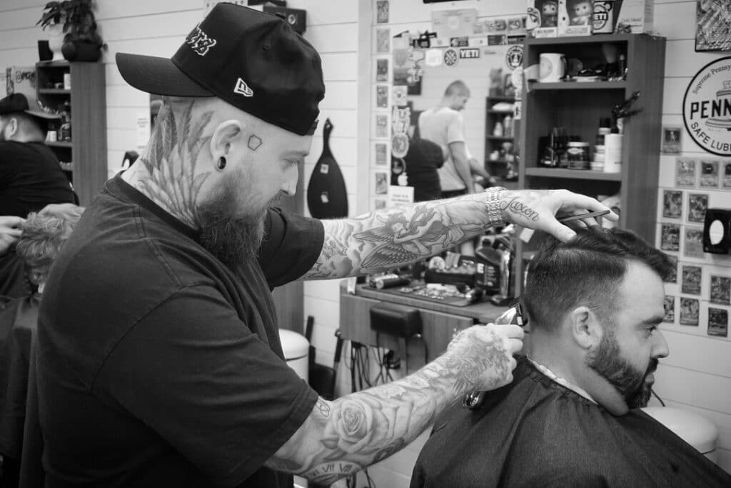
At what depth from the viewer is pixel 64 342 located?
1.23 metres

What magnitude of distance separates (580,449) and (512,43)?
2.10m

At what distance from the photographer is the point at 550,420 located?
1.88 meters

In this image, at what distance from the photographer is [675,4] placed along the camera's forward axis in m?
2.92

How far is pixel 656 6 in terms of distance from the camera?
9.74 feet

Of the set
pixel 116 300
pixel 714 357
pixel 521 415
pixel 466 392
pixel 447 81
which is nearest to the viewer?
pixel 116 300

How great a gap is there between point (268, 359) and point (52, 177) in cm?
313

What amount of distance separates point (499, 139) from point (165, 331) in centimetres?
254

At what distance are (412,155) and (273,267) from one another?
85.8 inches

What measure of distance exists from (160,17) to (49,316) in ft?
13.6

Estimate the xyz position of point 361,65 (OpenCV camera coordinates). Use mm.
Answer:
(-19, -882, 3926)

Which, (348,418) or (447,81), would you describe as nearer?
(348,418)

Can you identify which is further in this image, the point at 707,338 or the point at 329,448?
the point at 707,338

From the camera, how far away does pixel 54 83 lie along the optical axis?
5.81 meters

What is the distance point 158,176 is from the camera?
134 cm

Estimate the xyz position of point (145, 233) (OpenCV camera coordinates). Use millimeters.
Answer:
(-352, -16, 1270)

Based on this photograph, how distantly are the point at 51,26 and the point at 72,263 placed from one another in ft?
16.2

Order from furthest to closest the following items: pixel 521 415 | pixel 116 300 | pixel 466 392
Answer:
pixel 521 415
pixel 466 392
pixel 116 300

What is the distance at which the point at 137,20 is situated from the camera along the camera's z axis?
5223 millimetres

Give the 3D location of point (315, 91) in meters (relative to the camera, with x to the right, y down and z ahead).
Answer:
(-0.09, -0.27, 1.39)

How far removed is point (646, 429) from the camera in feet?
6.52

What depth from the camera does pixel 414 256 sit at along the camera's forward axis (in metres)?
1.94

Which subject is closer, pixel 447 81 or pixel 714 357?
pixel 714 357
